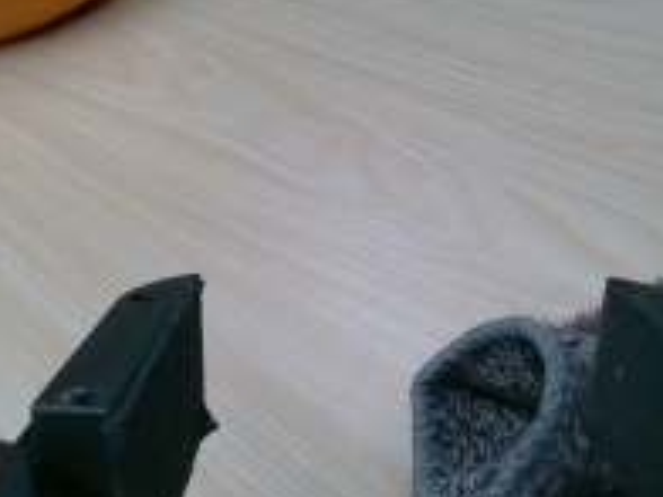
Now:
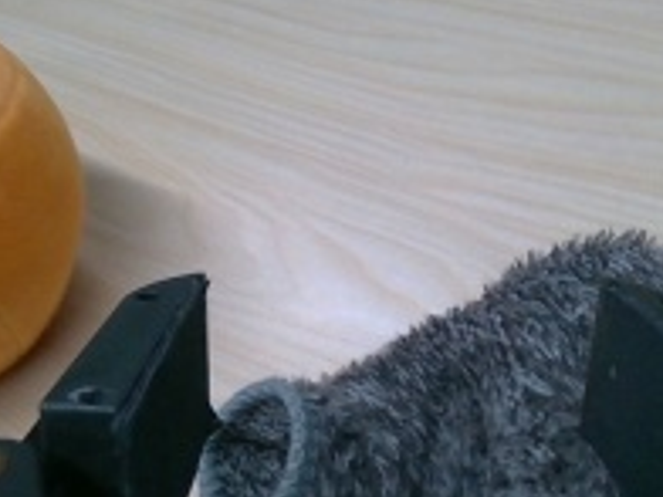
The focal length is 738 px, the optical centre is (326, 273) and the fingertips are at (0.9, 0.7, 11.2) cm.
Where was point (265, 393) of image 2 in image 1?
[504, 333]
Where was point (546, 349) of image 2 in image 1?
out of view
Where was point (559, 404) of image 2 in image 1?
out of view
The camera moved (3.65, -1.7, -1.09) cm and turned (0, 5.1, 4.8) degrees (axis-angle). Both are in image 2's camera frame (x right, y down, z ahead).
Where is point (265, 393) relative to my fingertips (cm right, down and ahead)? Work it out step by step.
In image 1: (504, 333)
Lens distortion: small
Without the rotation = (504, 333) rotated by (0, -5.1, -4.8) degrees = (440, 320)
Disparity in x = 440 - 265 = 175 px
Pixels from centre = 440 - 326 = 114 px
Depth = (focal length * move right - pixels from centre * move ahead) / disparity = (738 * 3.65 - 114 * (-1.09)) / 175 = (2693.7 - (-124.26)) / 175 = 2817.96 / 175 = 16.1 cm
Right of the camera = (x - centre x) * depth / focal length = (265 - 326) * 16.1 / 738 = -1.3 cm
Down from the camera = (y - centre y) * depth / focal length = (393 - 273) * 16.1 / 738 = 2.6 cm
Offset = (right, down, depth) - fingertips = (-1.3, 2.6, 16.1) - (0.9, 0.7, 11.2) = (-2.2, 1.9, 4.9) cm
Between the fingers? no
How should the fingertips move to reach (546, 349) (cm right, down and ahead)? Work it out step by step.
In image 1: out of view, so can't triangulate
Depth ~ 15.2 cm
Right of the camera = (x - centre x) * depth / focal length = (546 - 326) * 15.2 / 738 = 4.5 cm
Down from the camera = (y - centre y) * depth / focal length = (349 - 273) * 15.2 / 738 = 1.6 cm
Offset = (right, down, depth) - fingertips = (4.5, 1.6, 15.2) - (0.9, 0.7, 11.2) = (3.6, 0.9, 4.0) cm
Between the fingers? no
